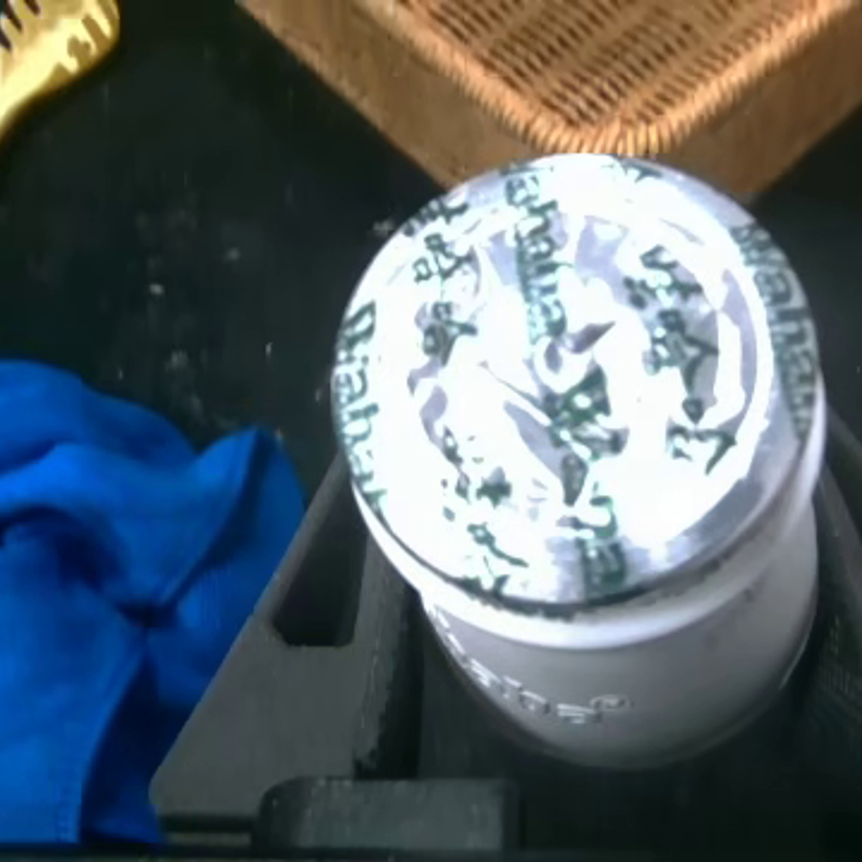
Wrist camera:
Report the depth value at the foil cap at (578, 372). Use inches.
Approx. 2.5 in.
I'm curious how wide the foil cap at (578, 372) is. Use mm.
Approx. 41 mm.
